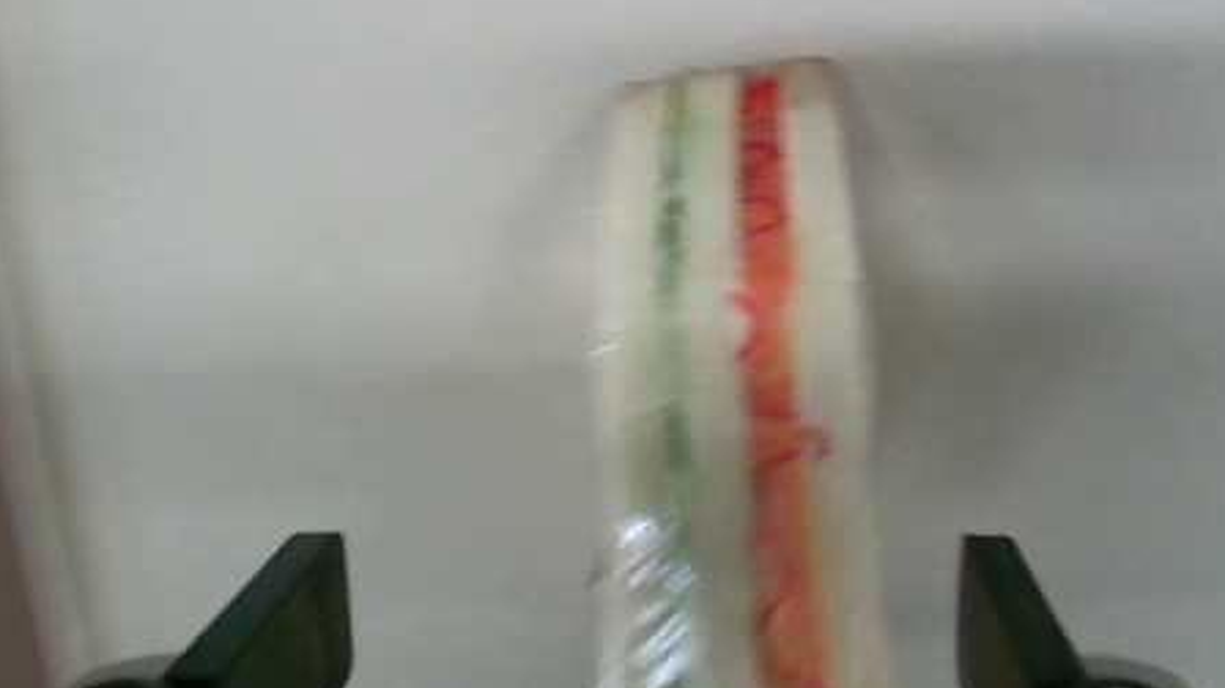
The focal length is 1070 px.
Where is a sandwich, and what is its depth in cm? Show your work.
Pixel: (744, 442)
Edges: (602, 459), (870, 457)
Size in pixels = √((870 − 602)² + (459 − 457)²) = 268 px
Physical size ≈ 4.7 cm
Distance = focal length × physical size / size in pixels = 1070 × 4.7 / 268 = 18.8 cm
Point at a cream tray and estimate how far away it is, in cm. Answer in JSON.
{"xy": [269, 86], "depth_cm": 24.2}
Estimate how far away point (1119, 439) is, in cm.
26.5
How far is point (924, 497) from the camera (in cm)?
27.1
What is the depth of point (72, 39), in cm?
23.9
